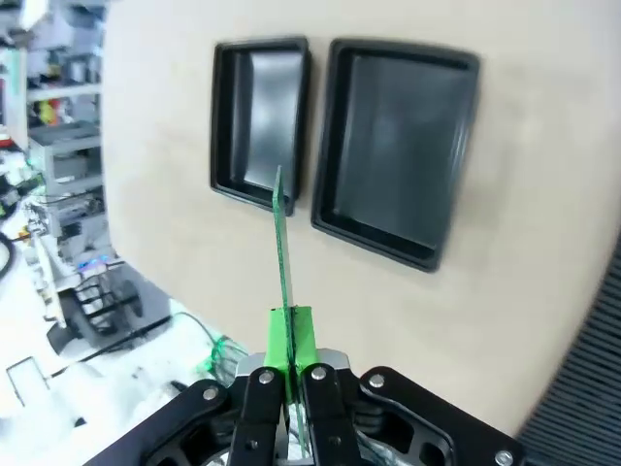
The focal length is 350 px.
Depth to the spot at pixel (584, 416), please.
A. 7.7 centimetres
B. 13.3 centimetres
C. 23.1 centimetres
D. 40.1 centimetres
C. 23.1 centimetres
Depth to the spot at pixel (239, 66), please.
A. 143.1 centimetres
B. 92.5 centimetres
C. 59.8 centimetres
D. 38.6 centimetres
D. 38.6 centimetres
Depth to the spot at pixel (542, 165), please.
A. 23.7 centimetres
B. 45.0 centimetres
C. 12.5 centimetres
A. 23.7 centimetres
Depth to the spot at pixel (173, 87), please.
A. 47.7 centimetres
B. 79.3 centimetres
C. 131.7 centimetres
A. 47.7 centimetres
